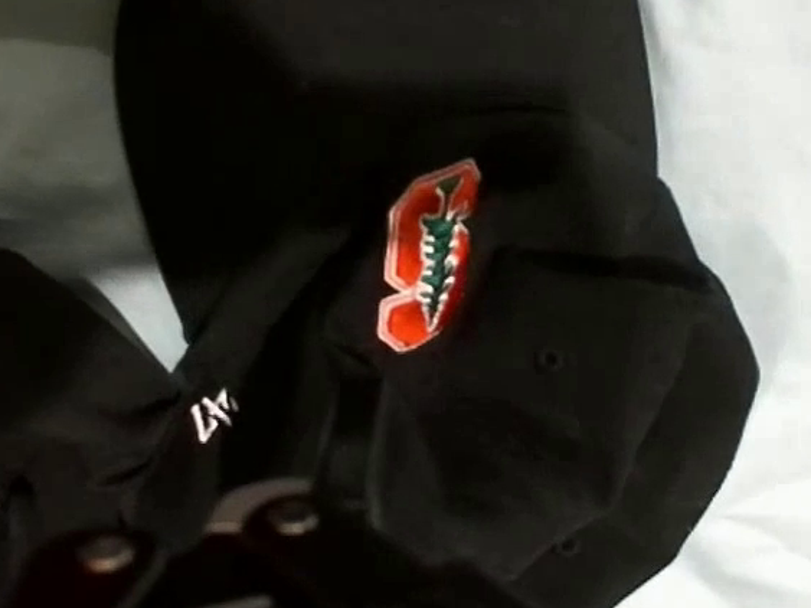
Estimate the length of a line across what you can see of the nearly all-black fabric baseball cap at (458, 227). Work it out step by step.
True size ≈ 15.7 cm
Edge pixels: (155, 252), (678, 210)
Apparent size = √((678 - 155)² + (252 - 210)²) = 525 px
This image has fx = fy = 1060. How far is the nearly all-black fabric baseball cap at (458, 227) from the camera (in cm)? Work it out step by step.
Depth = focal length · true size / apparent size = 1060 · 15.7 / 525 = 31.7 cm
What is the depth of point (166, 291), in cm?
30.4
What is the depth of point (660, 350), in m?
0.312
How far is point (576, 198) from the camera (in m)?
0.311
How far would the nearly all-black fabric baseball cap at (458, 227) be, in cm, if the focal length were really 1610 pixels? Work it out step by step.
Depth = focal length · true size / apparent size = 1610 · 15.7 / 525 = 48.1 cm
